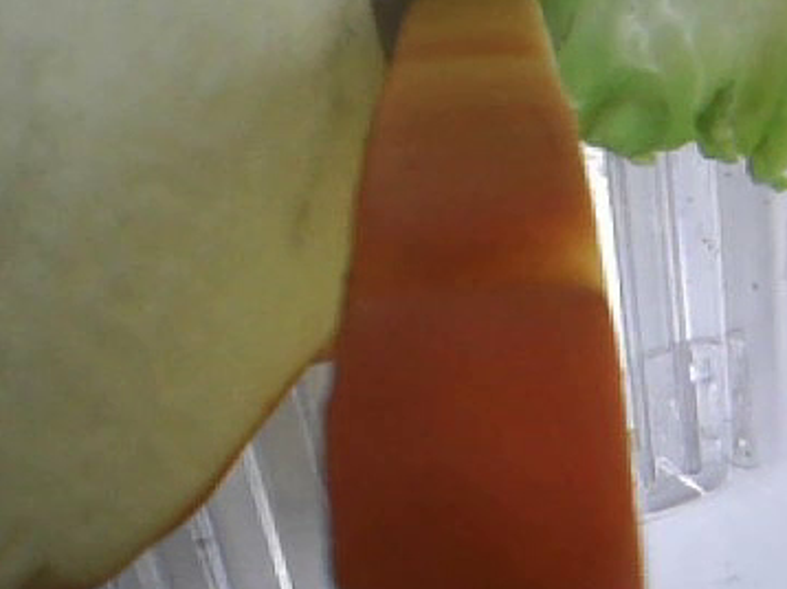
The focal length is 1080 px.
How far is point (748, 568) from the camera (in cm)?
24.7
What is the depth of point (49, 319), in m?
0.094
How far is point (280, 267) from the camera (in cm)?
12.5
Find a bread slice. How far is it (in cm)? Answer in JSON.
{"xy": [493, 513], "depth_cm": 6.4}
